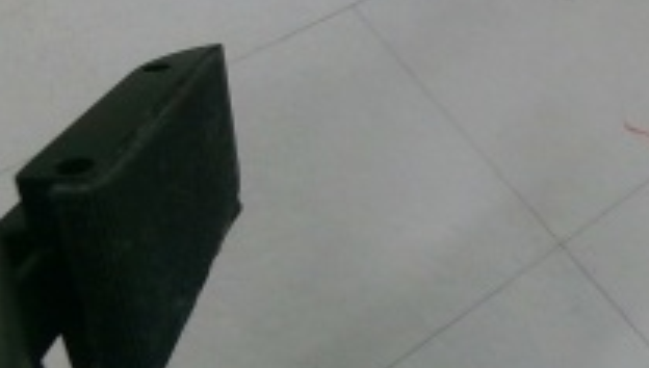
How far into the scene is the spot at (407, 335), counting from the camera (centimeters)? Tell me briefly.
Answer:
Somewhere near 14.9 centimetres.
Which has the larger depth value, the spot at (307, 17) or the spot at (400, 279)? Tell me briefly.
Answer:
the spot at (307, 17)
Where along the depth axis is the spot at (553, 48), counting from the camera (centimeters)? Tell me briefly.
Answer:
The camera is 18.4 centimetres from the spot at (553, 48).
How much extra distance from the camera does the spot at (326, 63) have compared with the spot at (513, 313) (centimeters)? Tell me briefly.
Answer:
About 3.9 centimetres further away.
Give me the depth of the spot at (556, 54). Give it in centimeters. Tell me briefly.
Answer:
Looks like 18.3 centimetres.
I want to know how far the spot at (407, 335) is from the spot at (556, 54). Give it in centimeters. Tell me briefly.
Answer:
approx 9.1 centimetres
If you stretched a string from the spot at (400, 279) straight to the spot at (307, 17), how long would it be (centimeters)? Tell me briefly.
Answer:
Around 8.4 centimetres, point to point.
